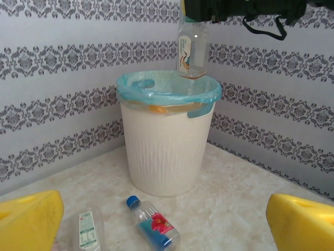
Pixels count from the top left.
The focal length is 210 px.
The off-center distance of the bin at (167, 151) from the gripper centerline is 0.5 centimetres right.
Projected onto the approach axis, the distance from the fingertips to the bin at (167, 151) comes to 34.6 centimetres.
